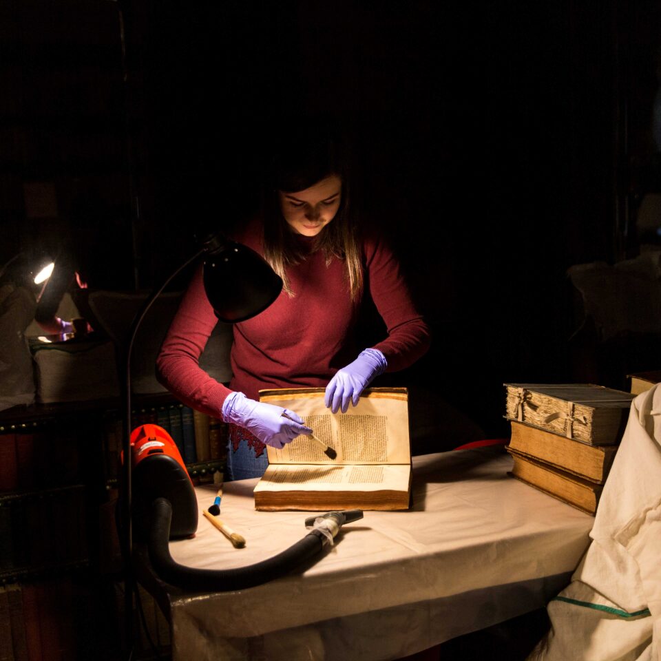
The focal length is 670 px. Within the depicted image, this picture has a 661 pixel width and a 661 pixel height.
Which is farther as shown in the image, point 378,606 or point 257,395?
point 257,395

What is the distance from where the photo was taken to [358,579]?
3.88 feet

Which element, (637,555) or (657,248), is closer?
(637,555)

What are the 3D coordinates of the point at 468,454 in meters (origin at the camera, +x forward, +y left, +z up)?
(1.85, -0.38, -0.34)

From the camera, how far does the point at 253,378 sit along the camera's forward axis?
203 cm

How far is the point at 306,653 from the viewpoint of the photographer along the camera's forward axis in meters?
1.20

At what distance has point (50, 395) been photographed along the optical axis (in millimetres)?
2590

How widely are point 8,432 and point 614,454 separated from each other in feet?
6.76

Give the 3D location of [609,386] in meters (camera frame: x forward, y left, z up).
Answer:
(2.94, -1.22, -0.25)

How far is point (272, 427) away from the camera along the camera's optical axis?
158 cm

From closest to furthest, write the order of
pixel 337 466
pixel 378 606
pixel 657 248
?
pixel 378 606 → pixel 337 466 → pixel 657 248

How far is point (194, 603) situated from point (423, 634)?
467 mm

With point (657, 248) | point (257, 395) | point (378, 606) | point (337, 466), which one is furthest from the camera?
point (657, 248)

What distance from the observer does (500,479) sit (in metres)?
1.64

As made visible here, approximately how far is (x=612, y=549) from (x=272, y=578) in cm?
68

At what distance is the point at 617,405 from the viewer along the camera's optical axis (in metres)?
1.44

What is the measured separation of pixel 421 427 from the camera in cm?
287

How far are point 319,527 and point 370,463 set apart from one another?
1.11 ft

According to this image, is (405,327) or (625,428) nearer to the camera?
(625,428)

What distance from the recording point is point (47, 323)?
9.25ft

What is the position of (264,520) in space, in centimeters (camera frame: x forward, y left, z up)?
(140, 14, -40)

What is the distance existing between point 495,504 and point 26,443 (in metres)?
1.80

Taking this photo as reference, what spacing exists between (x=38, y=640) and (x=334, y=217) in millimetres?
1916
